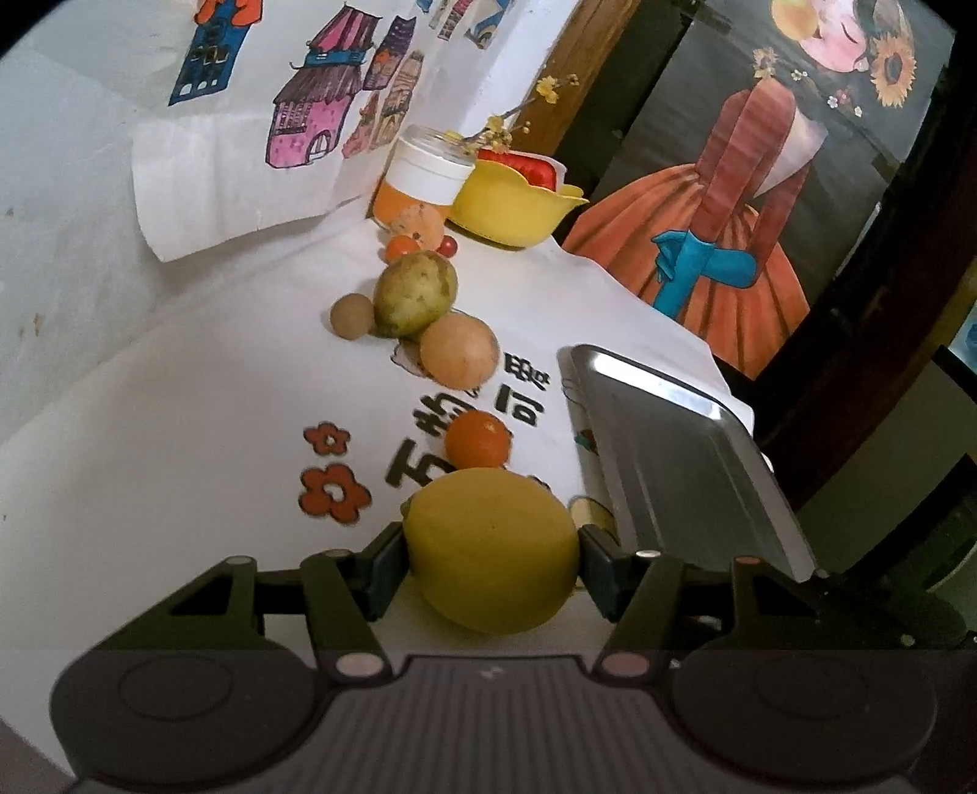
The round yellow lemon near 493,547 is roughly 5.1 cm across.
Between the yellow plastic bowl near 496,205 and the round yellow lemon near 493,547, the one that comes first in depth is the round yellow lemon.
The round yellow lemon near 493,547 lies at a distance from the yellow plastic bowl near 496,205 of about 44.6 cm.
